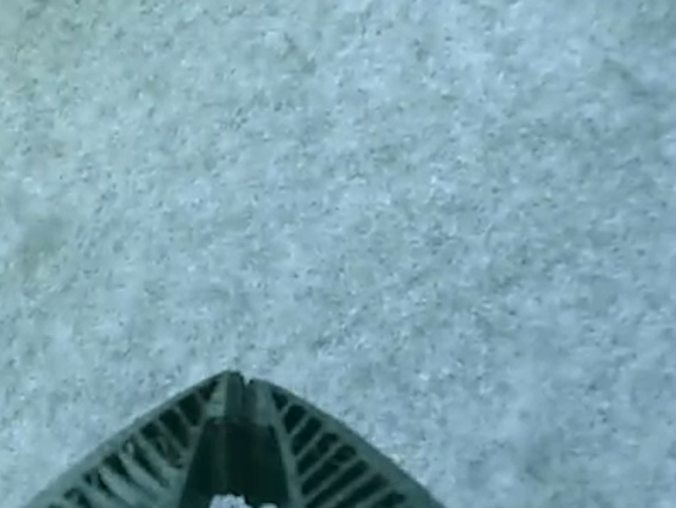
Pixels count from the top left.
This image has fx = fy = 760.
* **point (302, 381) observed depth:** 6.9 in
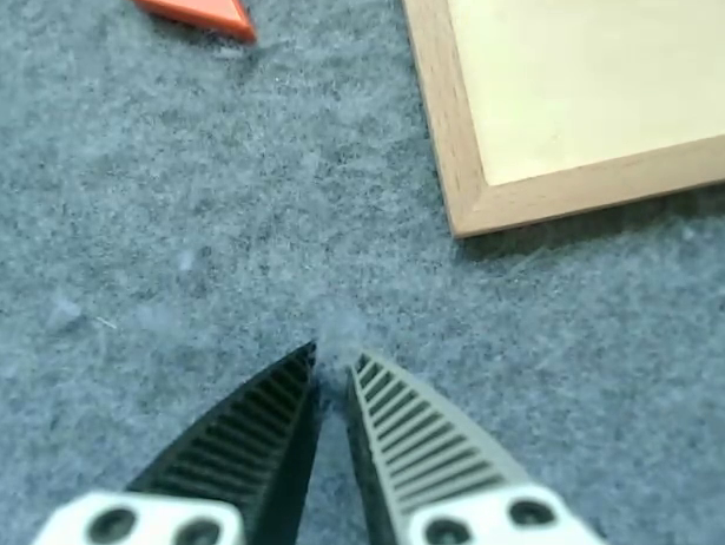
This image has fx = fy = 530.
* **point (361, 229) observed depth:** 5.3 in
